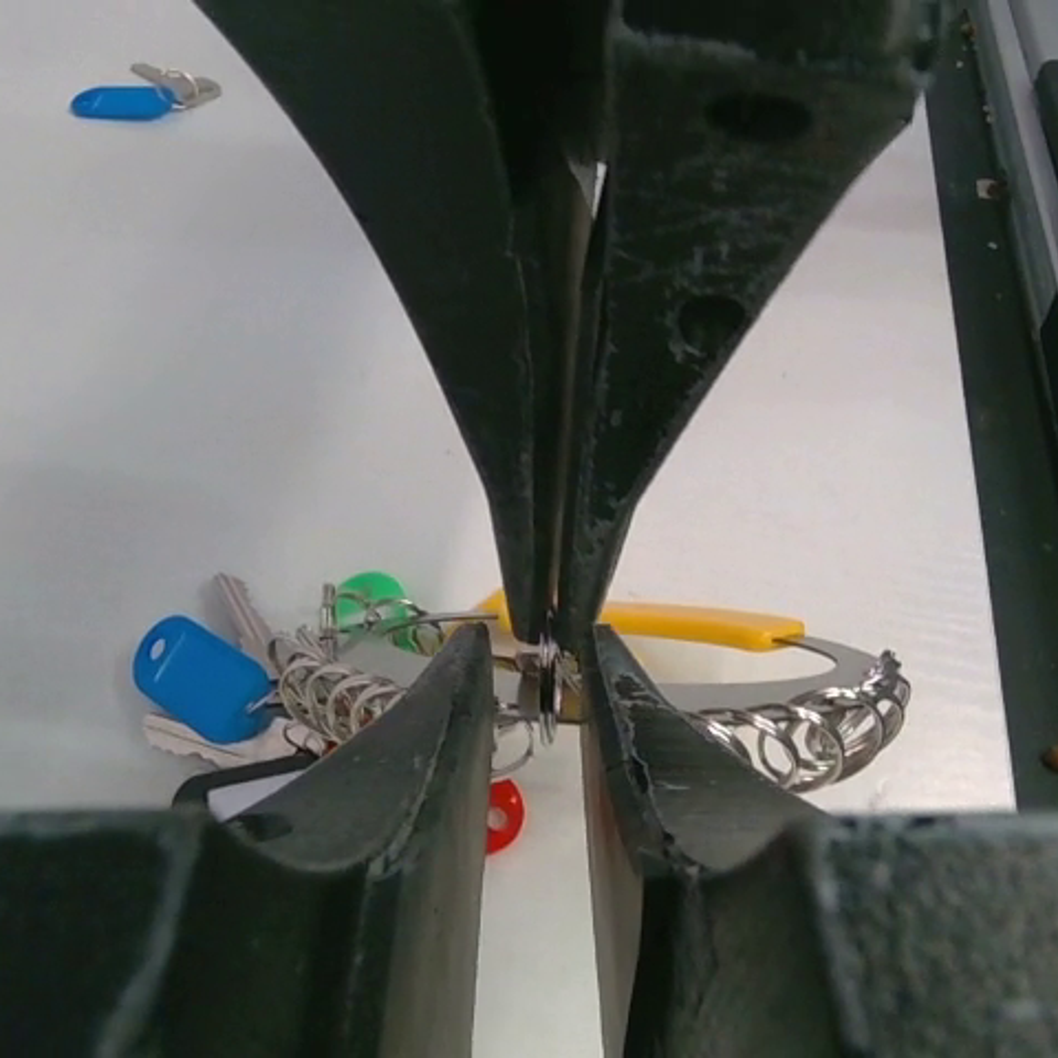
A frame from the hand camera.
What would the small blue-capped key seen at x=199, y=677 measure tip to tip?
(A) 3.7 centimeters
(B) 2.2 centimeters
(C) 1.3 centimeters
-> (A)
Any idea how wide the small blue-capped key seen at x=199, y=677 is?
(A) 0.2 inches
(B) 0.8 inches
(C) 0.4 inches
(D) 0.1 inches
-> (B)
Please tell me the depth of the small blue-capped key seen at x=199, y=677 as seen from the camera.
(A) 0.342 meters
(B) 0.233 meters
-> (B)
